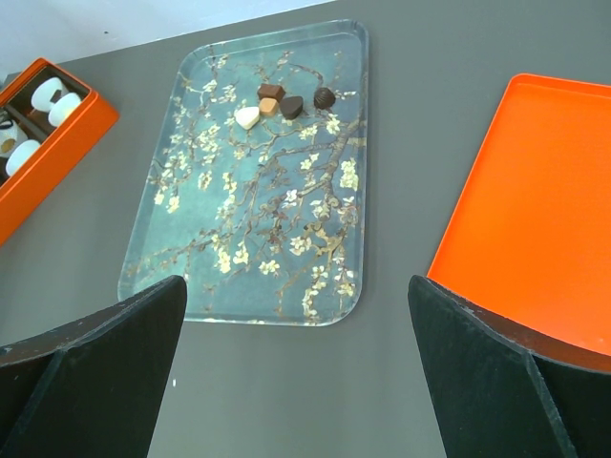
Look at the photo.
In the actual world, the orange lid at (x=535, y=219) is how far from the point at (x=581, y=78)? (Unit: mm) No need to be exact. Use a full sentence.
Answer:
As the crow flies, the orange lid at (x=535, y=219) to the point at (x=581, y=78) is 189 millimeters.
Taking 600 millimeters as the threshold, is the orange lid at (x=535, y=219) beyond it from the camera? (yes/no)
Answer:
no
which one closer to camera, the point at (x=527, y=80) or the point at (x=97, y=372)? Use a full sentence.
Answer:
Comparing the point at (x=527, y=80) with the point at (x=97, y=372), the nearer to the camera is the point at (x=97, y=372).
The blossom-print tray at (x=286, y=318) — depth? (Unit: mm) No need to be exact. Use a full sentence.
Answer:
The range from the camera to the blossom-print tray at (x=286, y=318) is 408 millimeters.
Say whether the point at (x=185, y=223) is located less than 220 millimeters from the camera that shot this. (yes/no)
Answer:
no
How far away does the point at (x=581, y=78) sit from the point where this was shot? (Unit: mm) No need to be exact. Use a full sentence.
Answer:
The point at (x=581, y=78) is at a depth of 424 millimeters.
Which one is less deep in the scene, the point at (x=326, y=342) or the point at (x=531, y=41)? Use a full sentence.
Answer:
Measured from the camera, the closer of the point at (x=326, y=342) and the point at (x=531, y=41) is the point at (x=326, y=342).
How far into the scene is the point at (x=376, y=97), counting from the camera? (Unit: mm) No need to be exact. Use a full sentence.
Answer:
The point at (x=376, y=97) has a depth from the camera of 493 millimeters.
